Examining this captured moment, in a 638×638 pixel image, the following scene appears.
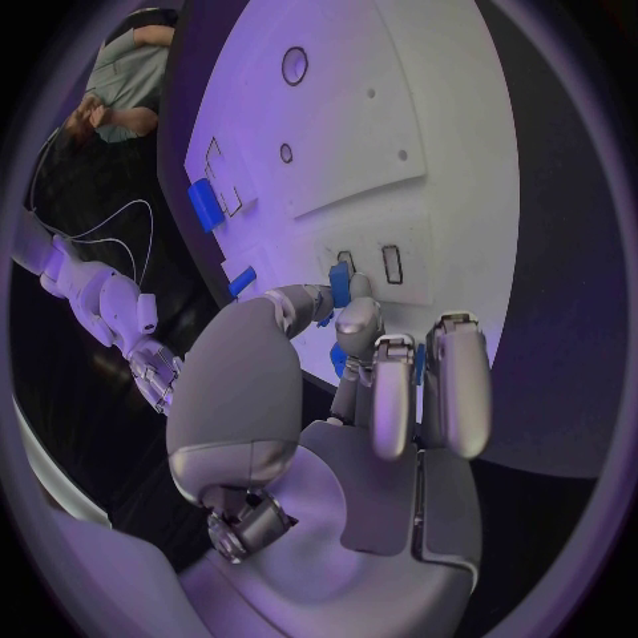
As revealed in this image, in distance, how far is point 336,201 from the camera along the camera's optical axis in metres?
0.121

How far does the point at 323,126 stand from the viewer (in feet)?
0.287

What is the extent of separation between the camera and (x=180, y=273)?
57.7cm

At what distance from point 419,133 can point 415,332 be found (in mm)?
118

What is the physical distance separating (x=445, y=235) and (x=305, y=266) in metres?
0.128

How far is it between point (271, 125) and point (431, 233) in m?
0.130

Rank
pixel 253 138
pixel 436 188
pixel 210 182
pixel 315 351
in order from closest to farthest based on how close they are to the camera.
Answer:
pixel 436 188, pixel 253 138, pixel 210 182, pixel 315 351

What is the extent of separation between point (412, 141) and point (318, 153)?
6.0 centimetres

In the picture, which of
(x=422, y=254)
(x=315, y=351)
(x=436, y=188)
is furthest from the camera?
(x=315, y=351)

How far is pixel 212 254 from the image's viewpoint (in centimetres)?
36.4

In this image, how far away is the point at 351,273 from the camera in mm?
139

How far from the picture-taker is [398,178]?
0.083 metres

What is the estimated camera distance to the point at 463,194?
6.9 cm

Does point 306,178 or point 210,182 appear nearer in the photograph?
point 306,178

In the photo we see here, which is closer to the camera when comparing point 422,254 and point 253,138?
point 422,254

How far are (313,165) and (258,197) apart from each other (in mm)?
86

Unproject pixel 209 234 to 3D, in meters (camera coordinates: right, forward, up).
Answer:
(-0.228, 0.313, 0.137)

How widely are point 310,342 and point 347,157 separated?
0.218 meters

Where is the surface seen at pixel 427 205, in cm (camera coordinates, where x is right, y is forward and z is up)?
(6.1, 8.6, 5.2)

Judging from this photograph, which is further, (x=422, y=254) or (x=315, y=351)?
(x=315, y=351)

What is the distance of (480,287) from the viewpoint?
0.288 feet

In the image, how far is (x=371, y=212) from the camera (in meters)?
0.109

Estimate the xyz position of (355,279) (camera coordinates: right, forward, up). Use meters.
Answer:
(0.025, 0.131, 0.023)
